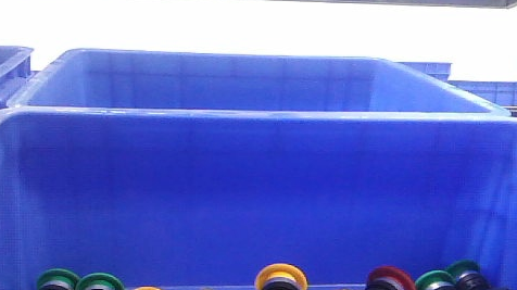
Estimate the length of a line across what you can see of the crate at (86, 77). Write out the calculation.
Physical size: about 41.9 cm
Edges: (34, 77), (448, 86)
Size in pixels = sqrt((448 - 34)^2 + (86 - 77)^2) = 414 px
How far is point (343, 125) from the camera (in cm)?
42.0
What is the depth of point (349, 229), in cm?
46.3
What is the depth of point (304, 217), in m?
0.454
